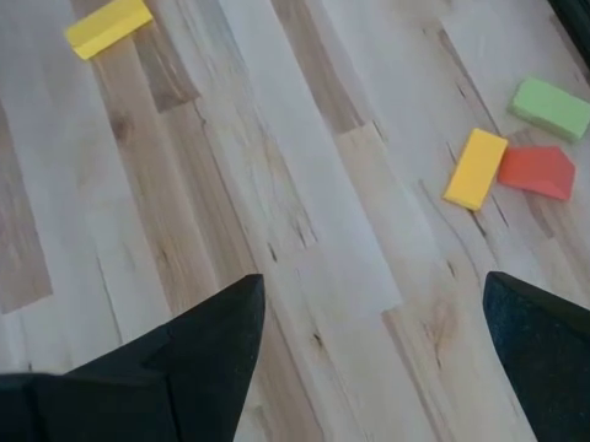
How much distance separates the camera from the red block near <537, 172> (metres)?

0.308 metres or so.

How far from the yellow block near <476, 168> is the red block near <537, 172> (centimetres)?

Just about 4.6 centimetres.

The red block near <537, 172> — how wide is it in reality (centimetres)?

I'd say 3.6 centimetres.

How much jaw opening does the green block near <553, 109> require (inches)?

About 1.4 inches across.

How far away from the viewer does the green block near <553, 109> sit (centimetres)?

Around 31.9 centimetres.

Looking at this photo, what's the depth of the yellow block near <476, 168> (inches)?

Estimated at 12.4 inches.

